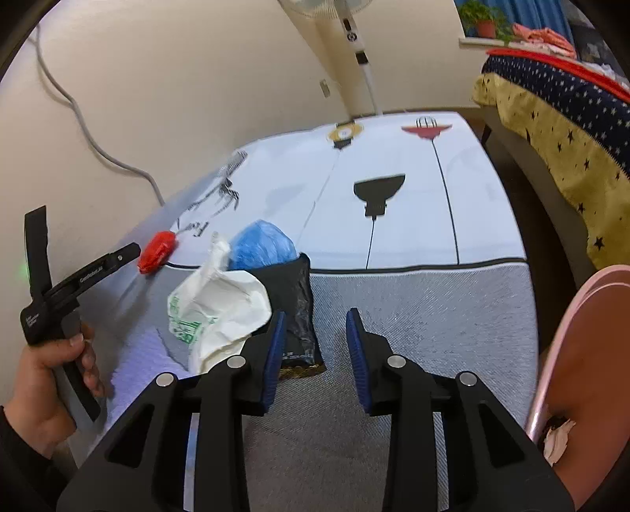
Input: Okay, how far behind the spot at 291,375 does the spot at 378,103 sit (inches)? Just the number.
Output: 33.5
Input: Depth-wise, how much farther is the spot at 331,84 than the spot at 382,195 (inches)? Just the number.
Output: 31.9
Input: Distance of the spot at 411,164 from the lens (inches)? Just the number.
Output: 9.4
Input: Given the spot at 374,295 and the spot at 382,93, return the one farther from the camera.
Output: spot at 382,93
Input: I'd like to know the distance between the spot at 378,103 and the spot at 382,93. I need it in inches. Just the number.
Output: 7.6
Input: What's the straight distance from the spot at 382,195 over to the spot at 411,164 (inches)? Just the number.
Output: 2.4
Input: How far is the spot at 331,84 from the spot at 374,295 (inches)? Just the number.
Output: 50.6
